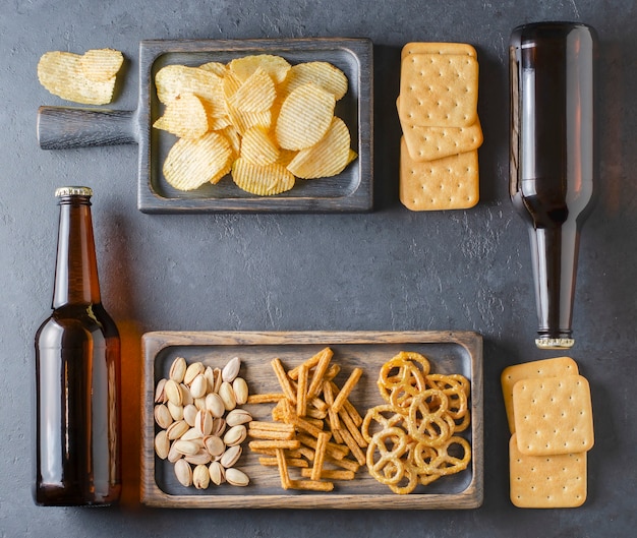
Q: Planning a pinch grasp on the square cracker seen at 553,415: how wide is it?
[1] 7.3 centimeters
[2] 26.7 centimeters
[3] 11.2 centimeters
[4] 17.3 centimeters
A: 1
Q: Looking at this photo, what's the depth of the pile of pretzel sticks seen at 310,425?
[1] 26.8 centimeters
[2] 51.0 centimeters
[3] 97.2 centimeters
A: 3
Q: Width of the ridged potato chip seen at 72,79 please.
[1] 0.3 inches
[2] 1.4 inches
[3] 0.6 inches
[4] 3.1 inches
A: 2
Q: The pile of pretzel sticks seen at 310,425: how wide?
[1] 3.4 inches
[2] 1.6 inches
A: 1
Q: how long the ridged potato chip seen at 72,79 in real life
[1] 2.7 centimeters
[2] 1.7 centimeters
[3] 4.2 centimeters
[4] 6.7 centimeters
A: 4
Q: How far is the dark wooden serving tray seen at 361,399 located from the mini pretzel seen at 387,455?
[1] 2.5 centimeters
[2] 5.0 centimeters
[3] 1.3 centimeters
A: 2
